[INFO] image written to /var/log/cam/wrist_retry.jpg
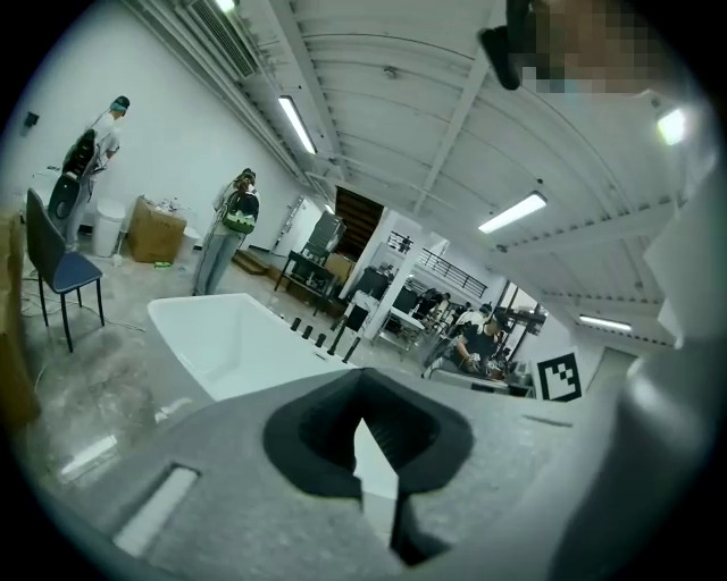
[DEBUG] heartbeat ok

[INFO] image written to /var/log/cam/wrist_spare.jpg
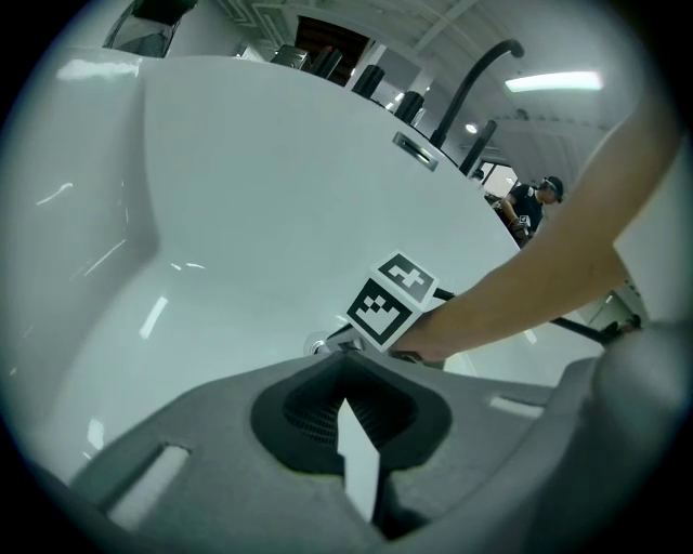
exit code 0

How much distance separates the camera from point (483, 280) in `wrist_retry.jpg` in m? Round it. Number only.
7.7
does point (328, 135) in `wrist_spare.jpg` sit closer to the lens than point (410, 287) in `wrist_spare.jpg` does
No.
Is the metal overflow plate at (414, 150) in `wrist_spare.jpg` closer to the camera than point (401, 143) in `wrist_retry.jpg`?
Yes.
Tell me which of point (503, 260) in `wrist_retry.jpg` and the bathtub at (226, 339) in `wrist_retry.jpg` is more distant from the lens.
point (503, 260) in `wrist_retry.jpg`
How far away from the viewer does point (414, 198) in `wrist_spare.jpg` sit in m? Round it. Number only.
0.3
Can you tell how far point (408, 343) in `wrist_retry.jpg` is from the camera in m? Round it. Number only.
3.7
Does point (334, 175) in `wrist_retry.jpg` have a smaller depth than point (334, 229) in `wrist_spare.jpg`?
No.
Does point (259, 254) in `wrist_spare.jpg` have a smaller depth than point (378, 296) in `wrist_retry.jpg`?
Yes.
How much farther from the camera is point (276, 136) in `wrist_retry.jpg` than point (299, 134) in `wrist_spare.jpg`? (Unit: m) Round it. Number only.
2.2
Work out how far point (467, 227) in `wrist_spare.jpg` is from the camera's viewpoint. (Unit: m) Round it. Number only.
0.4
